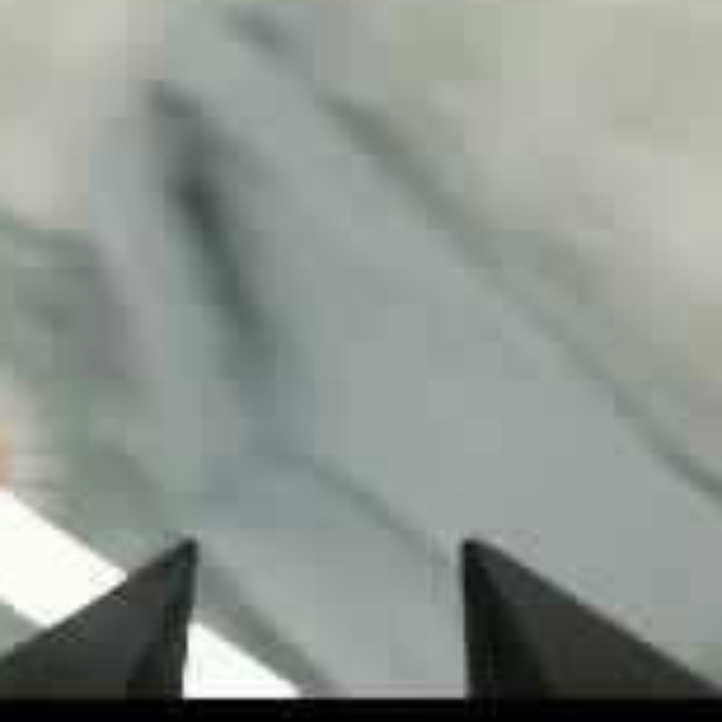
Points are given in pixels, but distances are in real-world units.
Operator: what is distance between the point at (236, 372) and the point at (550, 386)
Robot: 5.5 inches.
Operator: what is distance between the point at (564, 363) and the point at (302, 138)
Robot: 5.5 inches.
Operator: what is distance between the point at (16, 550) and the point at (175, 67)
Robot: 10.0 inches.
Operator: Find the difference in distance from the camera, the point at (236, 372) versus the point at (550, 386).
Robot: 2.7 inches.
